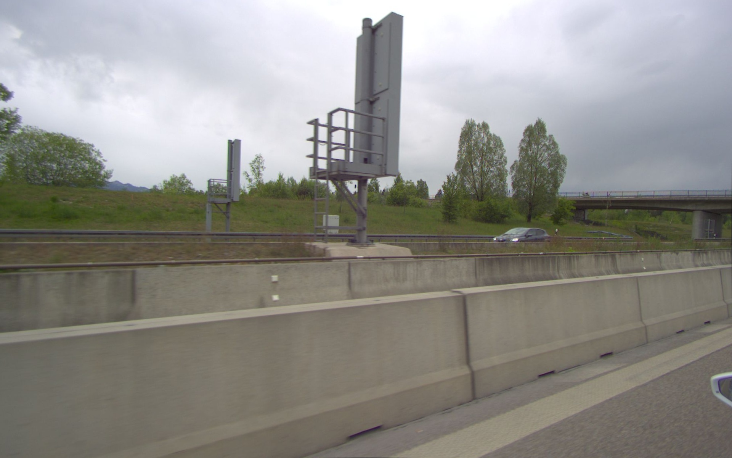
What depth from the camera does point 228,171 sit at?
2067 centimetres

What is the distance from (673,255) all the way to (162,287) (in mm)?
18560

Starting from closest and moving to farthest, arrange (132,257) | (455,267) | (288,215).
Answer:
(132,257) < (455,267) < (288,215)

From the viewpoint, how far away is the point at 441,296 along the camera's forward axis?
26.9 feet

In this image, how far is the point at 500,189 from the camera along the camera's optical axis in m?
52.6

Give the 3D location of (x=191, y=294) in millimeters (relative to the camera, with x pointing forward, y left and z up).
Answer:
(5606, 2652, -900)

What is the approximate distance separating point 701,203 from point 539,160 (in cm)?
4131

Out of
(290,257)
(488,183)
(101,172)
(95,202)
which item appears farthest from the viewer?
(488,183)

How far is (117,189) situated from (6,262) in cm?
2672

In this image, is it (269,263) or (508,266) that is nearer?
(269,263)

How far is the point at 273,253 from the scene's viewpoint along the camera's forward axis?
23.8 feet

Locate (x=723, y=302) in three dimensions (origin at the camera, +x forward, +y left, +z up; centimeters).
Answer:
(713, -673, -128)

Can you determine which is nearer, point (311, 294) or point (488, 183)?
point (311, 294)

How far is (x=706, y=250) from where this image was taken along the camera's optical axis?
17.7 m

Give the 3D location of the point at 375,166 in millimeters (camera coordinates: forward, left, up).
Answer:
(7615, -143, 1272)

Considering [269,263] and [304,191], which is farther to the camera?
[304,191]

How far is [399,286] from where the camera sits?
7729mm

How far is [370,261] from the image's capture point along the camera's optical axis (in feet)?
24.3

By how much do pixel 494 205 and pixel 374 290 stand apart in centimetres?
4469

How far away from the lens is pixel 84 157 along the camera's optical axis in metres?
31.6

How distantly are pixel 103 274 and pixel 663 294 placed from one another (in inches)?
323

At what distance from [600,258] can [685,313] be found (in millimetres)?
6717

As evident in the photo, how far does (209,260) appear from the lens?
20.8 feet
